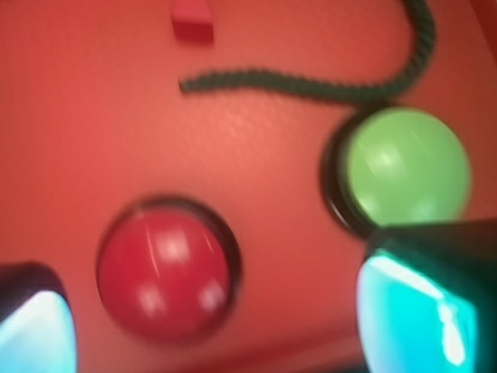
- If the glossy red dome button near (169, 257) tows the pale green button near (405, 164) behind it, which way is the pair heading in the image, left or right?
- Left
- If someone accidentally deleted half the image and the pale green button near (405, 164) vanished, which half went, right or left?
- Right
- Compared with the glossy red dome button near (169, 257), does the pale green button near (405, 164) have more room between it and the photo's bottom edge?
- Yes
- If the glossy red dome button near (169, 257) were shoved to the left across the picture, would it head toward the middle or the edge?
- The edge
- Would the glossy red dome button near (169, 257) have a bigger row number than the pale green button near (405, 164) in an image array where row 0 is the top?
- Yes
